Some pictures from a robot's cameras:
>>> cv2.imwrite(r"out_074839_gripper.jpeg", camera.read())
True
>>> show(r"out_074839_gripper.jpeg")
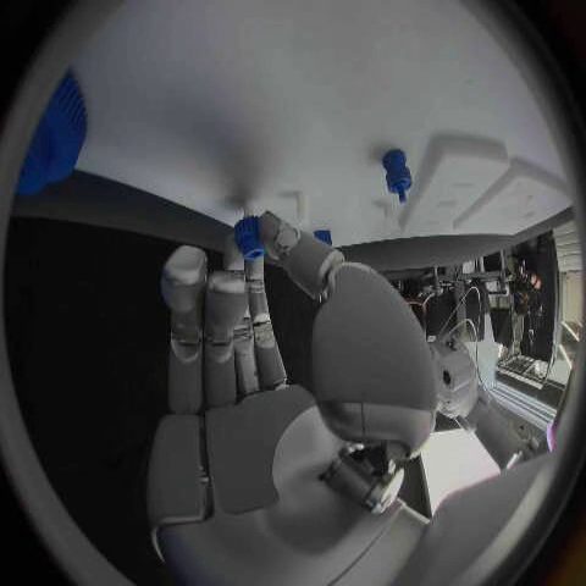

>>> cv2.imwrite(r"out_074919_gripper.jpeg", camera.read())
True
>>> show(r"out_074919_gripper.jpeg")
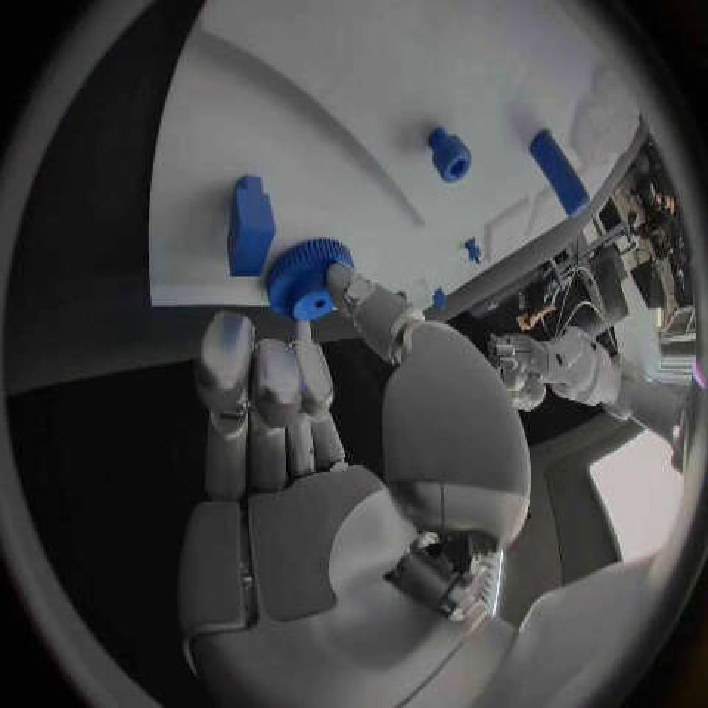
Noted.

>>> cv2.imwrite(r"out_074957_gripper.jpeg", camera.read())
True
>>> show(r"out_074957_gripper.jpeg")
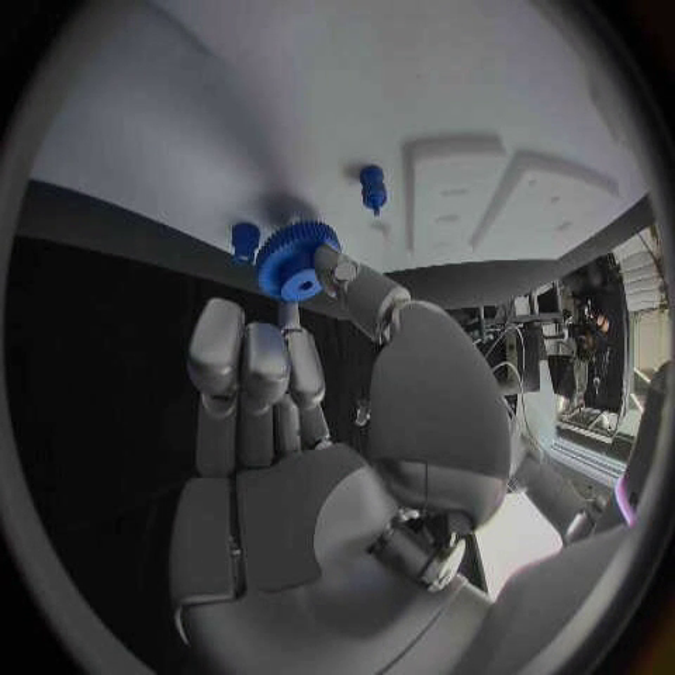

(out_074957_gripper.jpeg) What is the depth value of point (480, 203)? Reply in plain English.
3.7 in, roughly.
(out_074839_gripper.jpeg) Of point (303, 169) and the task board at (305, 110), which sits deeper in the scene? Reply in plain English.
Point (303, 169) is the more distant one.
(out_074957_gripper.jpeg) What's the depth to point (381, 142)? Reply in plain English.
I'd estimate 2.9 in.
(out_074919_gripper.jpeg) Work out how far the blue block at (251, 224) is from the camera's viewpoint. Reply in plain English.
It's 2.2 in away.
